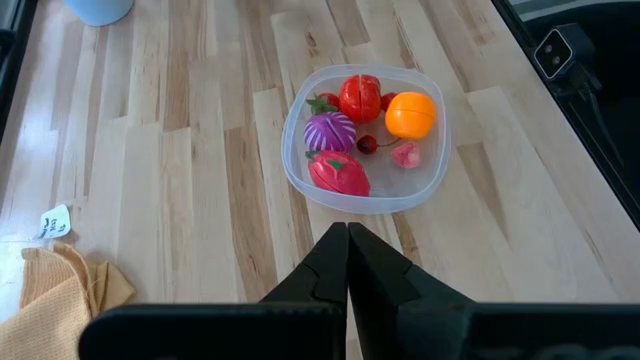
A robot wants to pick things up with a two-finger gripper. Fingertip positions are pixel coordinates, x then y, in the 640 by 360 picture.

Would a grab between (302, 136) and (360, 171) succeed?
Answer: No

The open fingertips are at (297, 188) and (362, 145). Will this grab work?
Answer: Yes

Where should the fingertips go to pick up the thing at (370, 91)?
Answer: [[295, 154], [366, 152]]

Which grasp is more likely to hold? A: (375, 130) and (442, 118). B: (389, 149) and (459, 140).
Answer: A

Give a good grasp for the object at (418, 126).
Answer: [[378, 122], [440, 123]]

